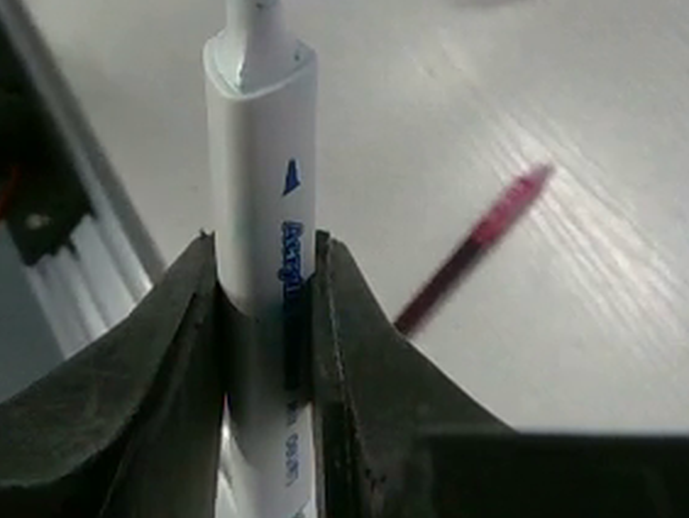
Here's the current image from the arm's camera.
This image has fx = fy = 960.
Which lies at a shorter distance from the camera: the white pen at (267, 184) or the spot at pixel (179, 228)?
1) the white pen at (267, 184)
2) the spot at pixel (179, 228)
1) the white pen at (267, 184)

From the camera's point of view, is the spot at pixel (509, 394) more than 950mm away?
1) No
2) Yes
1) No

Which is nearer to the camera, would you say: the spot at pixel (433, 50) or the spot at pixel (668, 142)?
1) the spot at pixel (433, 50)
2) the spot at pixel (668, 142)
2) the spot at pixel (668, 142)

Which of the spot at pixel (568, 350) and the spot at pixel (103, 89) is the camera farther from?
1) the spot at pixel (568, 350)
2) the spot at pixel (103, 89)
2) the spot at pixel (103, 89)

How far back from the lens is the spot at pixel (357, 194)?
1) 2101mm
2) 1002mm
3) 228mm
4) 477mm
4) 477mm

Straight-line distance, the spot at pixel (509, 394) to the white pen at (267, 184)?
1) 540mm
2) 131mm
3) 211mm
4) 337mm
4) 337mm

